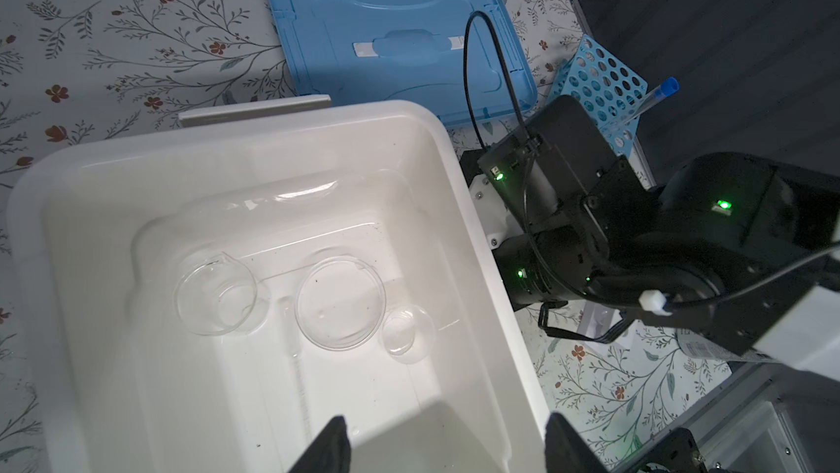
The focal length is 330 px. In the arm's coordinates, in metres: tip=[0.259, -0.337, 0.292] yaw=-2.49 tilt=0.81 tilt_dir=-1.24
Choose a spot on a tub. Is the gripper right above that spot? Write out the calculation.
Tub: pixel (476, 235)
Where the gripper would land: (357, 376)
Offset right in the image ~ 0.059 m
Offset up in the image ~ 0.094 m
Image right, in the arm's axes = (cos(yaw), sin(yaw)) = (cos(-2.49), sin(-2.49)) = (-0.795, -0.606)
Image up, in the arm's axes = (-sin(yaw), cos(yaw)) = (0.606, -0.795)
Move = offset right * image right + offset up * image up = 0.059 * (-0.795, -0.606) + 0.094 * (0.606, -0.795) = (0.010, -0.110) m
New position = tip + move = (0.259, -0.337) + (0.010, -0.110) = (0.269, -0.447) m
Distance to move = sqrt(0.010**2 + (-0.110)**2) = 0.110 m
Lined up (within 0.02 m)? 0.110 >= 0.02, so no
